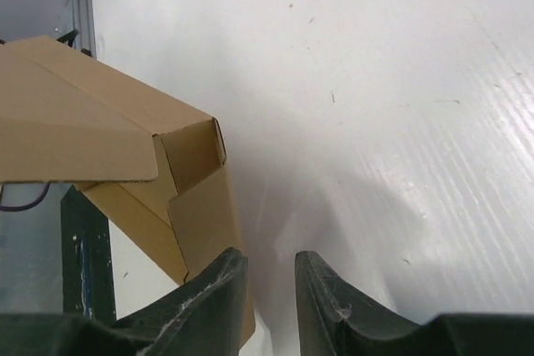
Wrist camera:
Is the brown cardboard box seen at x=63, y=117 left or right of the gripper, and by how much? -> 2.7 inches to the left
how far away is the brown cardboard box seen at x=63, y=117 from the camera in this shot -> 4.8 inches
